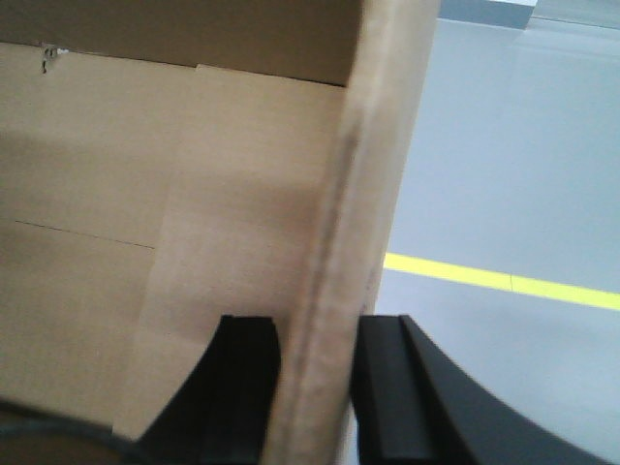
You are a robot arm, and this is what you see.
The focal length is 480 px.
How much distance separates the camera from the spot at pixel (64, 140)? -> 33.8cm
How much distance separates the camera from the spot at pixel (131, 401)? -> 30.4cm
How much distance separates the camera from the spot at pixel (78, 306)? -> 31.8cm
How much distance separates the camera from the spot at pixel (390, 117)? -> 7.8cm
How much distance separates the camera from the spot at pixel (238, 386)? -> 8.6cm
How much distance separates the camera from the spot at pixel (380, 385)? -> 8.3cm
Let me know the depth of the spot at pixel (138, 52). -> 32.4cm
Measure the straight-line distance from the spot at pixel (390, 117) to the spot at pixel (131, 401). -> 29.1cm
